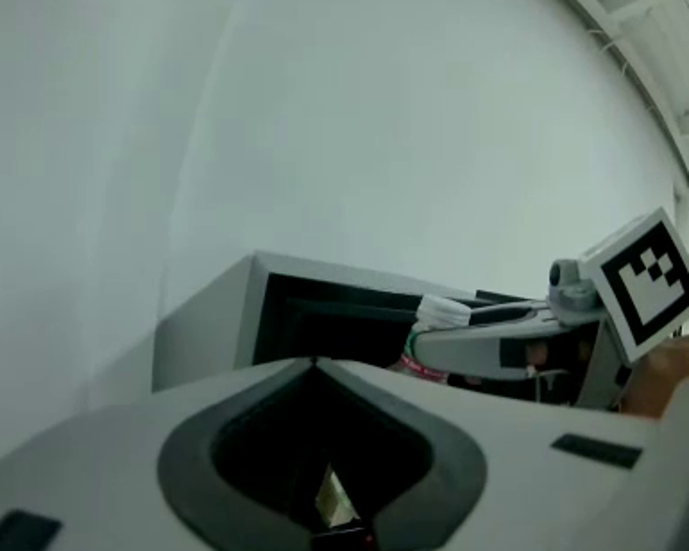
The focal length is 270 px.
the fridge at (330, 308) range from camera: 0.277 metres.
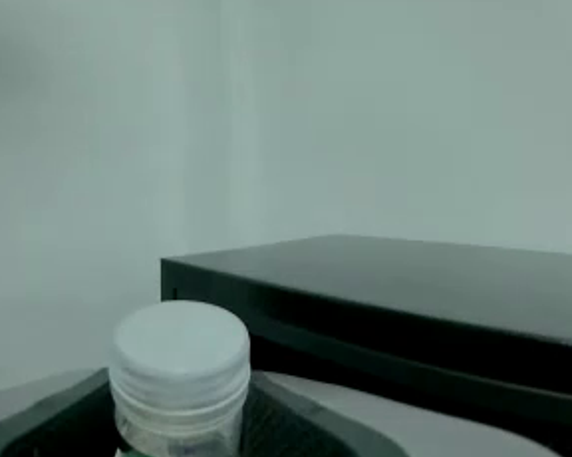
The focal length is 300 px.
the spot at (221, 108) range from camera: 0.558 metres.
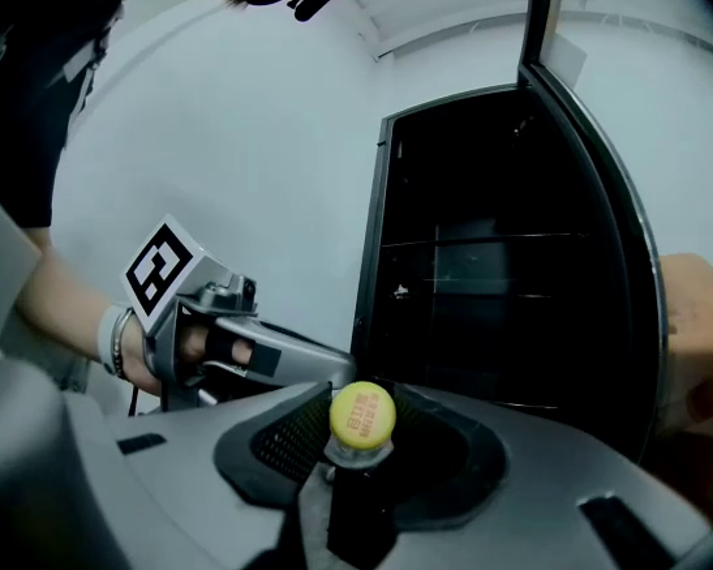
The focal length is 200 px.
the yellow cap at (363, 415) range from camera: 0.079 metres.
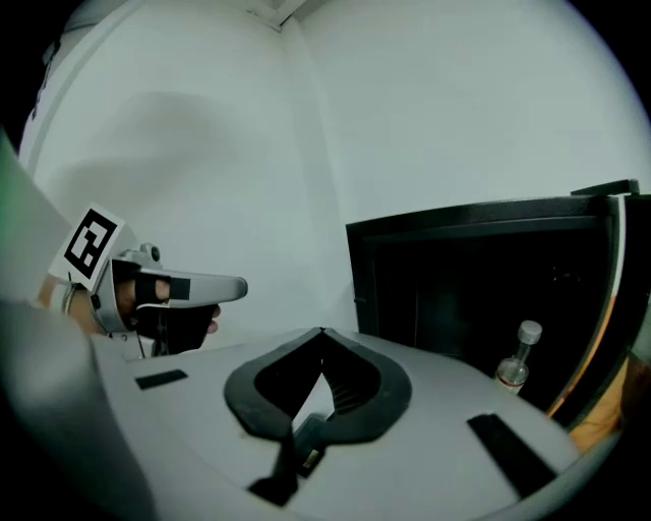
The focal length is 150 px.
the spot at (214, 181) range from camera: 0.352 metres.
